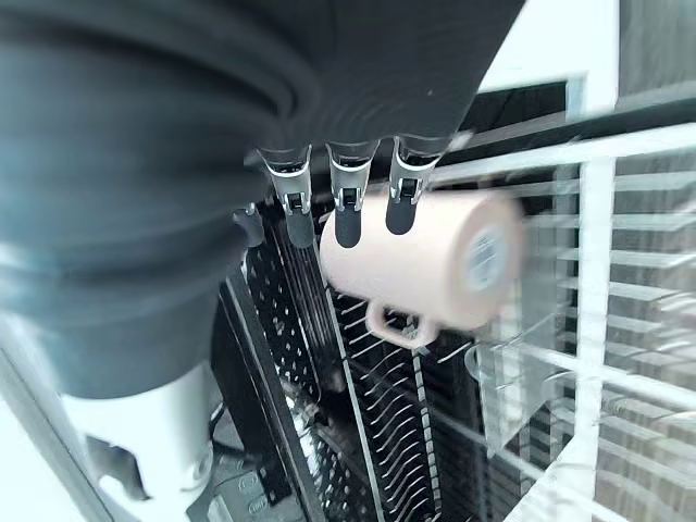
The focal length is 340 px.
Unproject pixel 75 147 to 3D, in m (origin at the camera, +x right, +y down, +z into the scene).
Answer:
(-0.029, -0.015, 0.039)

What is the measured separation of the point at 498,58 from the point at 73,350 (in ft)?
1.16

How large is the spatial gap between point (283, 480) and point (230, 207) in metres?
0.28

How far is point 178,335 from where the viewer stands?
65mm

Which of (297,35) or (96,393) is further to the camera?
(96,393)

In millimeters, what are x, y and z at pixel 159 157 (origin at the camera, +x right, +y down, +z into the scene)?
(-23, -16, 45)

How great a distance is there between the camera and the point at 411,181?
0.479 ft

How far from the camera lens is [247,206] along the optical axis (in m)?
0.07

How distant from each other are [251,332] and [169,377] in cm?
16.5

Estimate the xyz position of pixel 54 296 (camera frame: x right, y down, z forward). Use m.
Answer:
(-0.041, 0.003, 0.051)

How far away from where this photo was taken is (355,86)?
0.06 meters

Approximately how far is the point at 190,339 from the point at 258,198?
1.21 inches

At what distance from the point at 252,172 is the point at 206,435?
6.4 centimetres

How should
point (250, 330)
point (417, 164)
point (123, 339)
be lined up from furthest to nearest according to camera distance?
point (250, 330)
point (417, 164)
point (123, 339)

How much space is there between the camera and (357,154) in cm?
11.5

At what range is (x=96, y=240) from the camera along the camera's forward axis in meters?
0.05

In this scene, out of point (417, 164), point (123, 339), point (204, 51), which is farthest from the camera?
point (417, 164)

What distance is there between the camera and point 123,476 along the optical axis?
0.08 m

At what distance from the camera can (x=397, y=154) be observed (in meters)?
0.13

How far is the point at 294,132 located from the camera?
65 mm

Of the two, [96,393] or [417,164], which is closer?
[96,393]

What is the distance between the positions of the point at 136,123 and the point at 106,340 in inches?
1.48
